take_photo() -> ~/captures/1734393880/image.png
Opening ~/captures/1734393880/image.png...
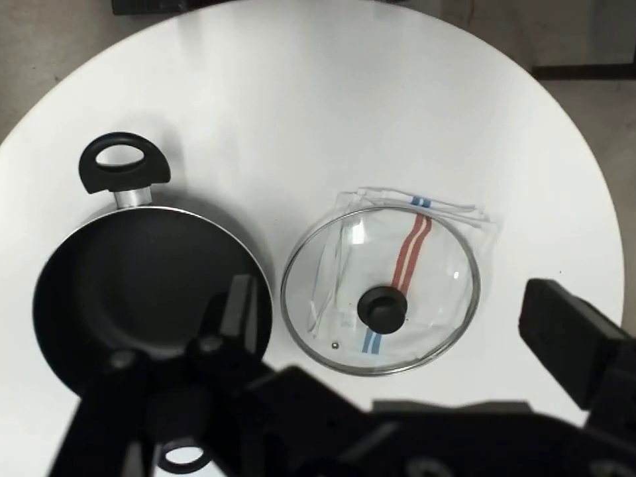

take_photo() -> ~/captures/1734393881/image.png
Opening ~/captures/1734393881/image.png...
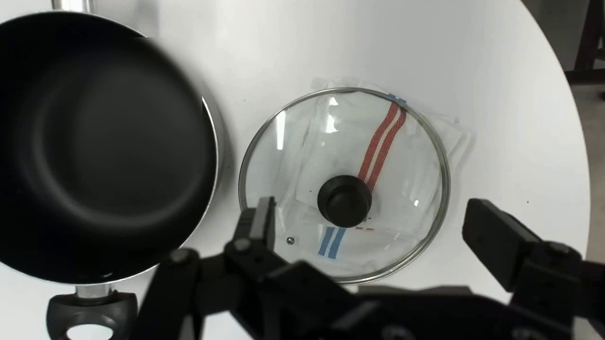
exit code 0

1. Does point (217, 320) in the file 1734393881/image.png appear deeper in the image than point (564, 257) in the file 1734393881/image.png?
Yes.
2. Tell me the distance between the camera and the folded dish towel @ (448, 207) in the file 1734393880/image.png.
61.6 cm.
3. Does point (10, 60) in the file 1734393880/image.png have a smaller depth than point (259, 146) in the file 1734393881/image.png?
No.
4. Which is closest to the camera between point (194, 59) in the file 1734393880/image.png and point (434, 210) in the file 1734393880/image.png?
Point (194, 59) in the file 1734393880/image.png.
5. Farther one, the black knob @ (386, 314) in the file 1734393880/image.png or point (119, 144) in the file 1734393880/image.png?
The black knob @ (386, 314) in the file 1734393880/image.png.
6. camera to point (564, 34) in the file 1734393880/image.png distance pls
133.4 cm.
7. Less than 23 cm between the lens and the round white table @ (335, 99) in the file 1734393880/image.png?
No.
